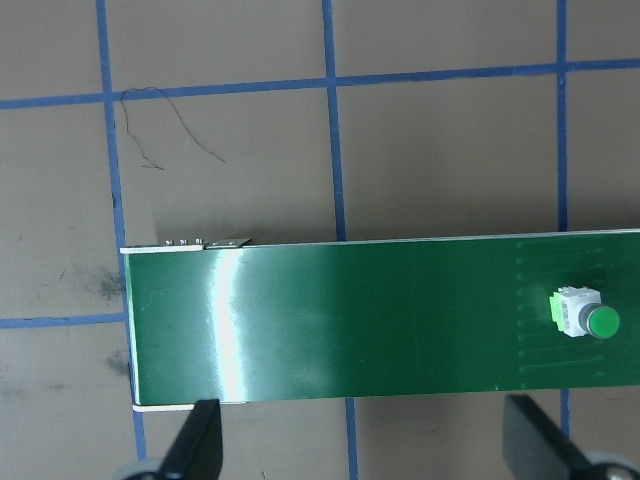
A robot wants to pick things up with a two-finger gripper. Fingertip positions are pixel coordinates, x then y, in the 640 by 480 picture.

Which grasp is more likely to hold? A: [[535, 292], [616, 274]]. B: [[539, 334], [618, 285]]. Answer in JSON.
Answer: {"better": "B", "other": "slips"}

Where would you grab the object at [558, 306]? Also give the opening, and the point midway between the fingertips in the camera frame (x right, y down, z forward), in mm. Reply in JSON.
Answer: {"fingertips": [[564, 346], [596, 279]], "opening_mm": 66, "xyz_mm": [228, 68, 414]}

